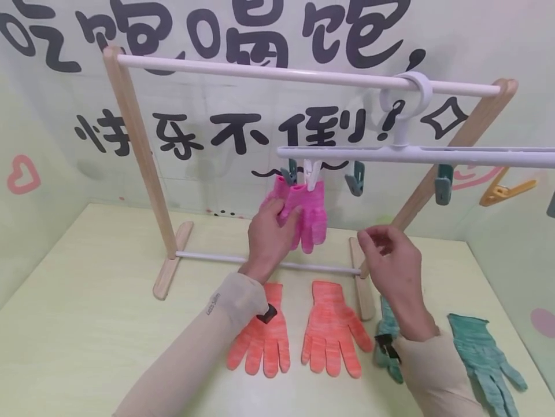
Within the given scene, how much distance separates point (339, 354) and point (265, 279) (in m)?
0.237

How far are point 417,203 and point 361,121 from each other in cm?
18.6

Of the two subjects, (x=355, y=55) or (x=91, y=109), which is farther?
(x=91, y=109)

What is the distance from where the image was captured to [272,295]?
57.7cm

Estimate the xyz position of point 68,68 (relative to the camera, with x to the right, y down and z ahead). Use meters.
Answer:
(-0.341, -0.252, 0.428)

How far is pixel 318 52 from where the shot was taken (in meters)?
0.412

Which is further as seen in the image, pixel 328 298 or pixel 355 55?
pixel 328 298

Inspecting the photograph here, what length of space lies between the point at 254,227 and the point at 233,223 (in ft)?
0.911

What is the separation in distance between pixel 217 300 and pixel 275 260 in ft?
0.346

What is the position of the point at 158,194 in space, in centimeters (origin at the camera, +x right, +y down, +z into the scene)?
(-20.5, -2.6, 46.3)

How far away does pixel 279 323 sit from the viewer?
0.534 metres

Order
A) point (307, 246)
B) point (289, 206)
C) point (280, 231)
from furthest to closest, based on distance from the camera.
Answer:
1. point (307, 246)
2. point (289, 206)
3. point (280, 231)

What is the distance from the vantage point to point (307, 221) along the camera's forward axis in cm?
50.1

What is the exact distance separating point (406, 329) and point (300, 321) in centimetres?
22.1

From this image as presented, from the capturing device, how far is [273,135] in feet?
1.729

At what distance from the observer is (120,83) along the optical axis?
30.8cm

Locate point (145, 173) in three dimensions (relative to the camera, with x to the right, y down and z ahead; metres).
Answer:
(-0.203, -0.059, 0.411)

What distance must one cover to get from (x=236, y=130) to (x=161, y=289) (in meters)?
0.383

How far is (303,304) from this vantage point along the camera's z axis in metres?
0.570

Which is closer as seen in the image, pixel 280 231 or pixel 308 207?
pixel 280 231

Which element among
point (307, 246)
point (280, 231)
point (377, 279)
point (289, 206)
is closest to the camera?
point (377, 279)

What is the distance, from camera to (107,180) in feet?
2.164

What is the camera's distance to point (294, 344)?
510 mm
